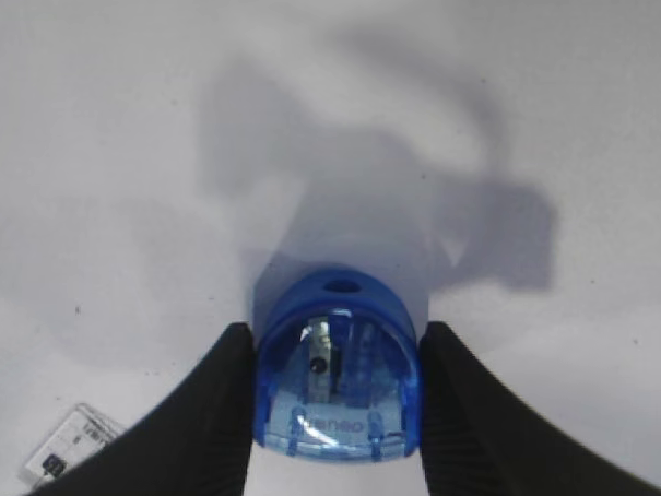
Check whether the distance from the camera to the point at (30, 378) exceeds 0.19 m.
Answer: no
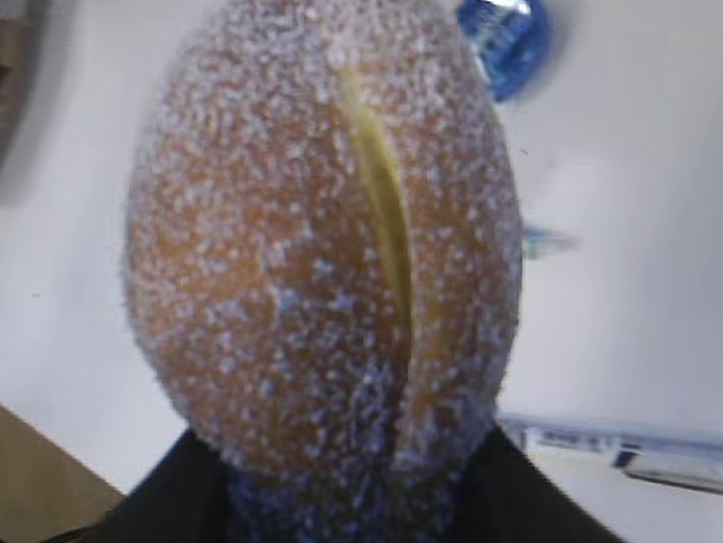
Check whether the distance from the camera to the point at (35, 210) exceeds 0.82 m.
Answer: no
